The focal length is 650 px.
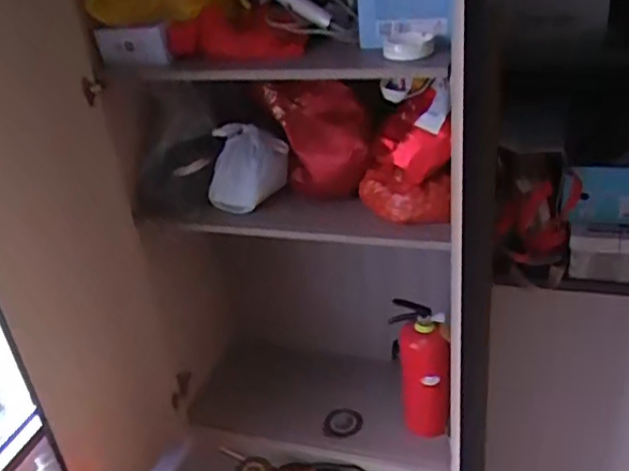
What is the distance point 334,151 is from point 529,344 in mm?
552

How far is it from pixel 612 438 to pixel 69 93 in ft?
4.406

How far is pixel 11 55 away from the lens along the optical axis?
4.114 feet

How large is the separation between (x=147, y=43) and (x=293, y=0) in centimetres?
28.1

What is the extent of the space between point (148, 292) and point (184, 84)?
0.611m

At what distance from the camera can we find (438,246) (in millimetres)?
1269

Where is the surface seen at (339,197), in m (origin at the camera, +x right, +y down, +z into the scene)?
(0.053, -0.082, 1.391)

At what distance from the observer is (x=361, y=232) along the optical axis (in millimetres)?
1377

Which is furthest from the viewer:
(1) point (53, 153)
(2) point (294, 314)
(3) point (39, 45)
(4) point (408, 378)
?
(2) point (294, 314)

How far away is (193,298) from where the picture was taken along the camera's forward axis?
1.721 m

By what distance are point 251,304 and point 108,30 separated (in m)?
0.817

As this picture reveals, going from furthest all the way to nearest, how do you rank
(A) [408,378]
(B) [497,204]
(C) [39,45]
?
(A) [408,378] → (C) [39,45] → (B) [497,204]

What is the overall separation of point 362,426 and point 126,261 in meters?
0.721

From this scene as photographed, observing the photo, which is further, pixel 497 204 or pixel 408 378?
pixel 408 378

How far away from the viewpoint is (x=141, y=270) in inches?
63.39

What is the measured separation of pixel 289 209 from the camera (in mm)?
1418

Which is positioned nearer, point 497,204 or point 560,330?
point 497,204

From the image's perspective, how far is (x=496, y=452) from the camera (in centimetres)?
144.4

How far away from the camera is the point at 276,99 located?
1.296m

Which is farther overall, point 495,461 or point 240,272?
point 240,272

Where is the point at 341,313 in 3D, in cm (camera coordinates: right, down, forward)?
(6.8, 19.8, 165.6)

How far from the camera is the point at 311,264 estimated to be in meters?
1.466

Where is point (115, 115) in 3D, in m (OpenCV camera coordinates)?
(-0.396, -0.240, 1.289)
